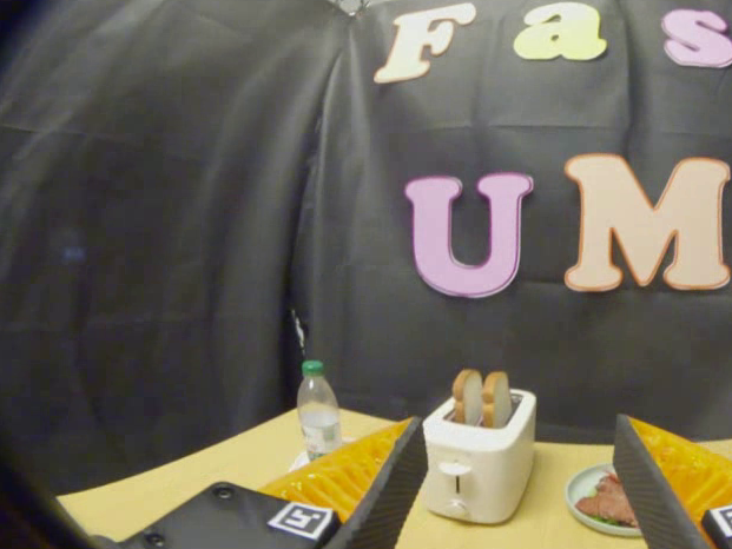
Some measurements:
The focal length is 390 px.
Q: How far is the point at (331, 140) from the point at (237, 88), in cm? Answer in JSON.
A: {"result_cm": 35.5}
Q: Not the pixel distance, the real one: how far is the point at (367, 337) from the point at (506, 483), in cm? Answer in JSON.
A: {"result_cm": 62.2}
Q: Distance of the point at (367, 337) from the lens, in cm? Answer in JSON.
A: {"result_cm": 98.7}
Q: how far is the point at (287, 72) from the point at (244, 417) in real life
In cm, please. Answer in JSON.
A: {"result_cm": 111.5}
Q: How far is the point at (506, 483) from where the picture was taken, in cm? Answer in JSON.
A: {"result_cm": 39.5}
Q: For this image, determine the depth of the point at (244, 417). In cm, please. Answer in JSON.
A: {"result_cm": 98.9}
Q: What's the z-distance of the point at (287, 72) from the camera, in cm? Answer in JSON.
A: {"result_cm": 102.8}
